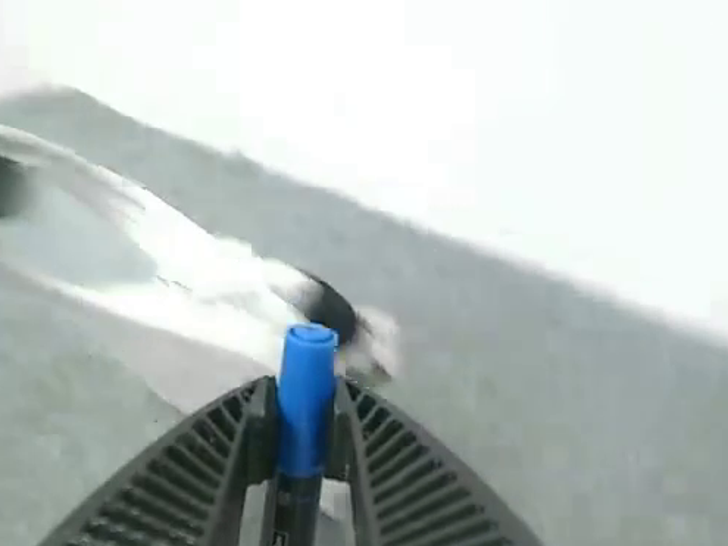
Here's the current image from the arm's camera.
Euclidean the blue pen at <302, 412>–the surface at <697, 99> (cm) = 49.2
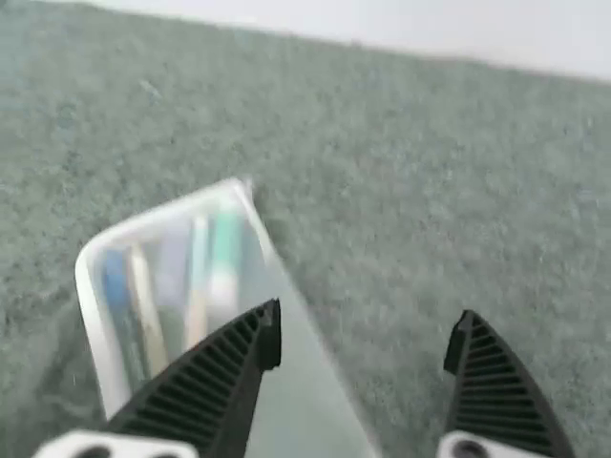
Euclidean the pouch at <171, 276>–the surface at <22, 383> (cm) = 10.5
